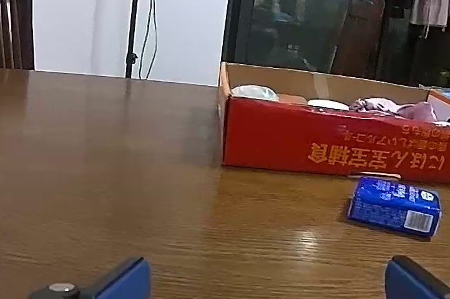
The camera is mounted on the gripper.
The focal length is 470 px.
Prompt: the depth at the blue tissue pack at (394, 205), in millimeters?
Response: around 364 millimeters

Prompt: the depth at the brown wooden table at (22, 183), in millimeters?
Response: around 354 millimeters

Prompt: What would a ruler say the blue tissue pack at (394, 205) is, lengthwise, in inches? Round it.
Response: around 3 inches

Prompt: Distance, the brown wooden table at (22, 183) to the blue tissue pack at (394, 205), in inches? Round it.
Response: around 12 inches

